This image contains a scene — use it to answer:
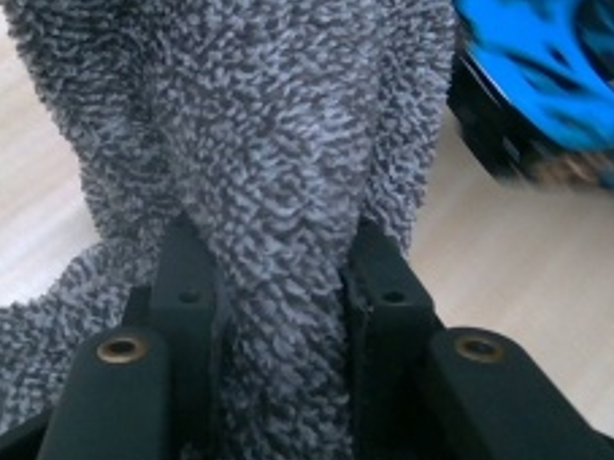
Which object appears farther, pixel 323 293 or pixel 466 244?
pixel 466 244

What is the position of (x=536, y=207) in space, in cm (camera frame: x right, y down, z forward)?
(8.1, -0.8, 22.7)

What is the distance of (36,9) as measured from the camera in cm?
8.9

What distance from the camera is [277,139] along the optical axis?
0.09 metres

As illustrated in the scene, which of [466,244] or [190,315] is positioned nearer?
[190,315]

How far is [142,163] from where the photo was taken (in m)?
0.11

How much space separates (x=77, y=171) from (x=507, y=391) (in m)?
0.16

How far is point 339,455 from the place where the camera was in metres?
0.08

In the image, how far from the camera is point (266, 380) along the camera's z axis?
84 mm

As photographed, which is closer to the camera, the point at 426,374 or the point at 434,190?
the point at 426,374

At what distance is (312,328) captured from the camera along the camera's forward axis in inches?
3.34

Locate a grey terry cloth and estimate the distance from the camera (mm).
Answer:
(233,125), 88 mm

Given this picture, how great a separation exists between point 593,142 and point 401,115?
0.06m

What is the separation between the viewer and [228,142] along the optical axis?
0.287 feet

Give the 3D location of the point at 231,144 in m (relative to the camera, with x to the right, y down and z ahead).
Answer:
(-0.012, -0.013, 0.087)

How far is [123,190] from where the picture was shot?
11.8 centimetres

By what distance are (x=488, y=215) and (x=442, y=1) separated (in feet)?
0.41
